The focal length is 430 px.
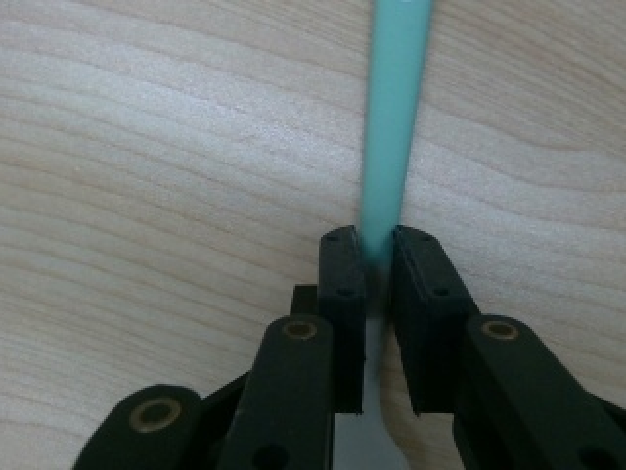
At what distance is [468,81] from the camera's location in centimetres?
10.8

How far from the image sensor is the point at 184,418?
0.056m

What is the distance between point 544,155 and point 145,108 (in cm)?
10.5

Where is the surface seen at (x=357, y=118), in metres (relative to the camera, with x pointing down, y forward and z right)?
(-0.030, 0.111, 0.012)

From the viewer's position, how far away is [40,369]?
120 millimetres

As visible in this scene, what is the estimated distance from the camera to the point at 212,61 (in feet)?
0.367

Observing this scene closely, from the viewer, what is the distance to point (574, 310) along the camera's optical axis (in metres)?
0.110

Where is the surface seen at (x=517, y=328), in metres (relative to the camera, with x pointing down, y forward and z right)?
(0.015, 0.068, 0.034)

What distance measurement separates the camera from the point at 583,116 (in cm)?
10.7

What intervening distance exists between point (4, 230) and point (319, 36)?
3.85 inches

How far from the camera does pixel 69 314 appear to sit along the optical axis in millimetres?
118

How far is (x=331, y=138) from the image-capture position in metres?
0.111

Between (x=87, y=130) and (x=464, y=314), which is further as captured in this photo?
(x=87, y=130)

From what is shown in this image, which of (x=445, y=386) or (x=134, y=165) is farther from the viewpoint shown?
(x=134, y=165)

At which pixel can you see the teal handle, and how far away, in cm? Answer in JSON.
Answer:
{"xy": [392, 118], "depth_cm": 8.5}

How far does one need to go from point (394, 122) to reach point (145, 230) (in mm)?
71
